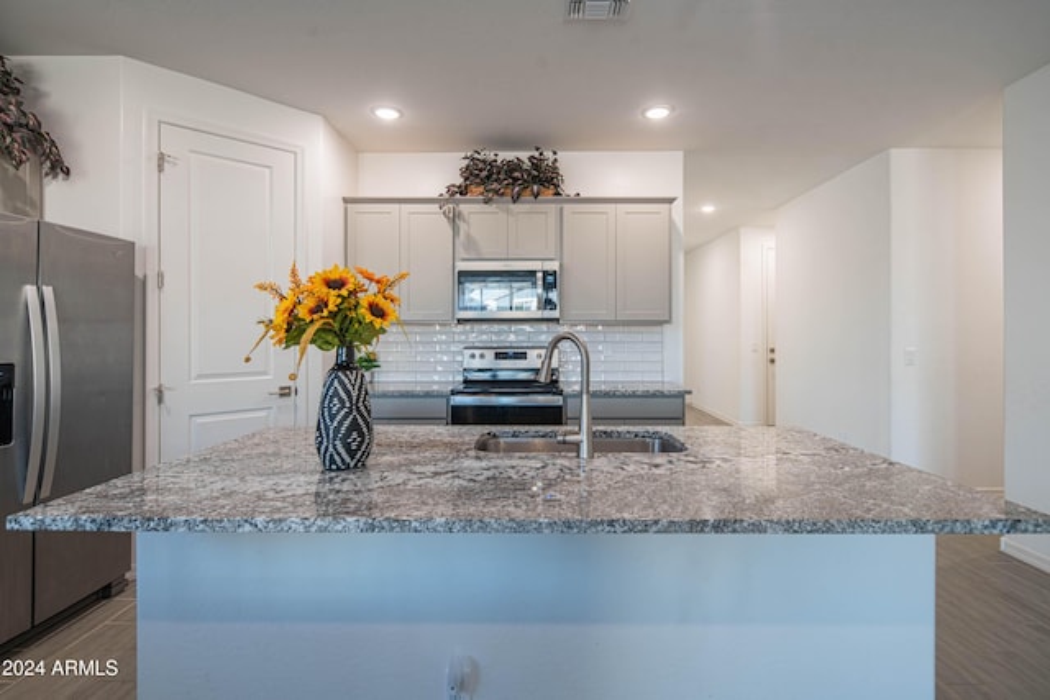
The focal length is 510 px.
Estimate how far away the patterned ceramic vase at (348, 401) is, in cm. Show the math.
Opposite edges: (344, 347), (344, 471)
Physical size: about 30.6 cm
Apparent size = 471 - 347 = 124 px
Depth = focal length * physical size / apparent size = 510 * 30.6 / 124 = 125.9 cm
